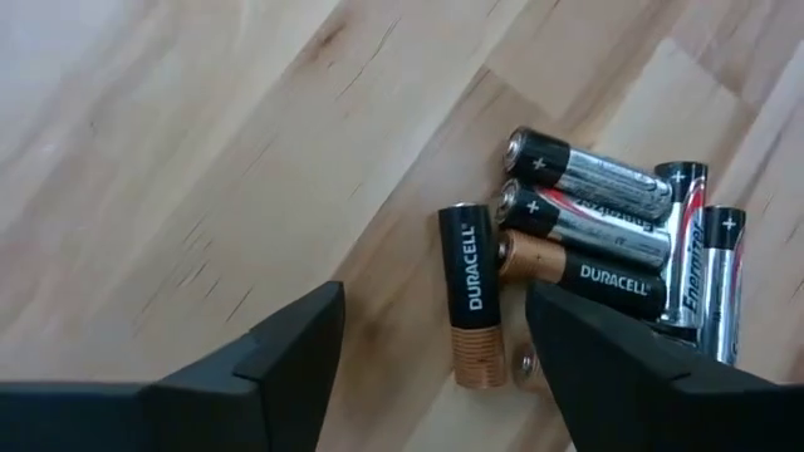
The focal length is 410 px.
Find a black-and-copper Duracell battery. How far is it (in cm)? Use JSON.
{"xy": [465, 220], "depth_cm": 10.6}
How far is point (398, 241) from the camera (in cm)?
11.3
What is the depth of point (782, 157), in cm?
13.7
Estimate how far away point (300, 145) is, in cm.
10.9
